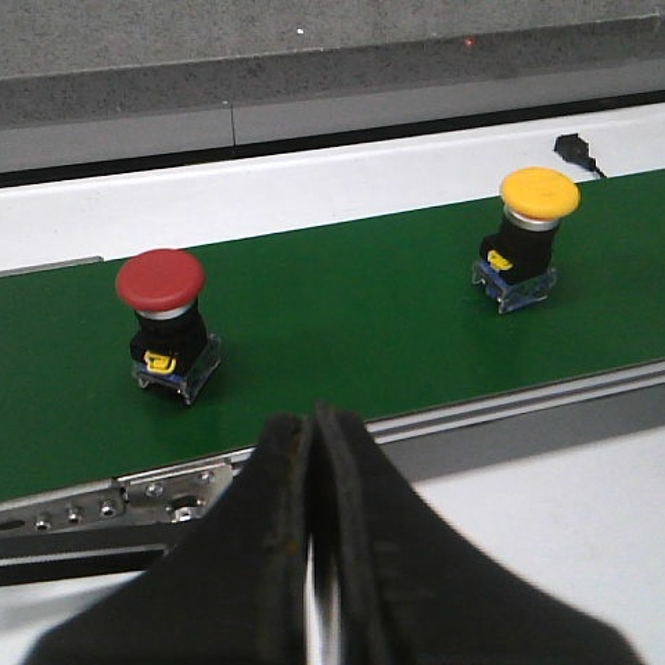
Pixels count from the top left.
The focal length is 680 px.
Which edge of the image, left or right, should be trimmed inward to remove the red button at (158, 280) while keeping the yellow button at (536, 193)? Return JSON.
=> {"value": "left"}
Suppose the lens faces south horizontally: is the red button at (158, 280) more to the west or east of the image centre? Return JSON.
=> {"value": "east"}
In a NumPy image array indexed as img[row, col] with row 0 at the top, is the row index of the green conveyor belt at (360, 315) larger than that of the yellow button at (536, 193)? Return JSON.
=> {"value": "yes"}
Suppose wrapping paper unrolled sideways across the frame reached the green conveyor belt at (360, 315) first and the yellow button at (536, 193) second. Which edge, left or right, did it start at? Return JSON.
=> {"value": "left"}
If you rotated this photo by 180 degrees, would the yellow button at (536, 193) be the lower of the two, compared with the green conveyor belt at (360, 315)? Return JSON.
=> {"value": "yes"}
